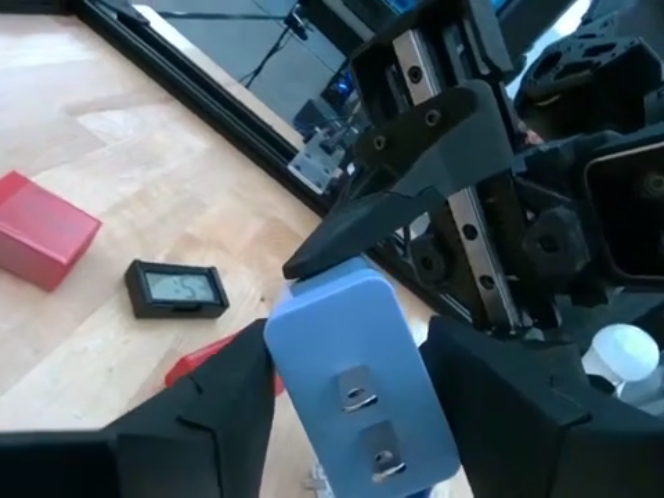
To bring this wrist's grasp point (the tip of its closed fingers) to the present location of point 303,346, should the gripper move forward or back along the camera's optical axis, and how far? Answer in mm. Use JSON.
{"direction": "back", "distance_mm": 20}

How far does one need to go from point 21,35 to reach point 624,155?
0.467 metres

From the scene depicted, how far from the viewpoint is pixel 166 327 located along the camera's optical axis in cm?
27.5

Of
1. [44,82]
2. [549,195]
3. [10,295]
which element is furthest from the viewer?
[44,82]

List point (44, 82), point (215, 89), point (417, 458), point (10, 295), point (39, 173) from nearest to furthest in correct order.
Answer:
point (417, 458)
point (10, 295)
point (39, 173)
point (44, 82)
point (215, 89)

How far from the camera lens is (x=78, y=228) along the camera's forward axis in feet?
0.810

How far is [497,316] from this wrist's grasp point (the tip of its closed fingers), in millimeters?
85

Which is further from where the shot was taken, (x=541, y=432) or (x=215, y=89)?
(x=215, y=89)

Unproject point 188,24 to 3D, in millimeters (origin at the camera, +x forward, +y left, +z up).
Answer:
(3037, 987, 1547)

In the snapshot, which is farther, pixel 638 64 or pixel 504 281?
pixel 638 64

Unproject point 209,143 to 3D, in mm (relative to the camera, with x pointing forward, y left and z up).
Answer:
(475, 131, 113)

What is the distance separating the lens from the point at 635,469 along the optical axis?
0.158 ft

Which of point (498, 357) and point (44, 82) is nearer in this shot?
point (498, 357)

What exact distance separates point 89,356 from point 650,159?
10.07 inches

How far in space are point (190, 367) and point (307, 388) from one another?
169mm

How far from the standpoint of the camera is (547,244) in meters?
0.160

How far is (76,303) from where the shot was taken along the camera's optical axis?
245 millimetres

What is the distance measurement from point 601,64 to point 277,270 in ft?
0.901

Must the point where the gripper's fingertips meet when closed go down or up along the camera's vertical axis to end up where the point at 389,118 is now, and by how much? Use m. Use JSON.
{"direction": "up", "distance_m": 0.072}

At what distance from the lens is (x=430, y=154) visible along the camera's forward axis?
14.0cm

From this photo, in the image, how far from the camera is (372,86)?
183mm

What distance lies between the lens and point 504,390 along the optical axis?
0.240 ft

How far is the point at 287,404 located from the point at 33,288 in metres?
0.168

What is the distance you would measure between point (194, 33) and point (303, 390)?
3.368m

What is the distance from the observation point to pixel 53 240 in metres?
0.232

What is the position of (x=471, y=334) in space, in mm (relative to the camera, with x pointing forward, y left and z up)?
(94, -29, -18)

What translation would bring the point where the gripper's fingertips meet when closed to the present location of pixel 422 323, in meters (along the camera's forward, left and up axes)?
(0.395, -0.096, -0.062)
